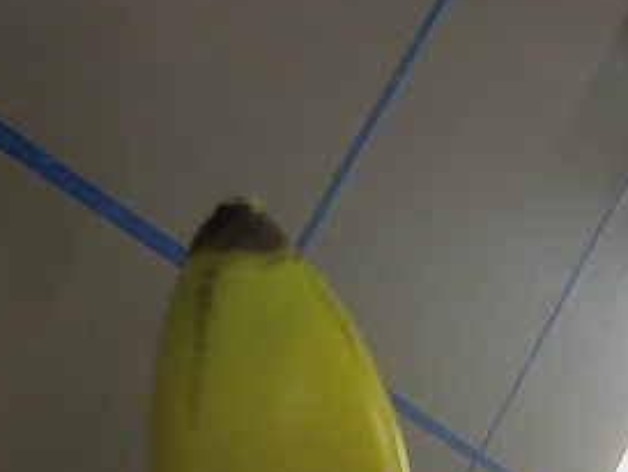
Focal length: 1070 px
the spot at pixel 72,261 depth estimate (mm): 494
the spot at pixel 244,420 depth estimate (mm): 167
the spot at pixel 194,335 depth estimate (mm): 179
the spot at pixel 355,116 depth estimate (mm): 627
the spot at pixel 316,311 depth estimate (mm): 186
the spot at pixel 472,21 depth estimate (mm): 691
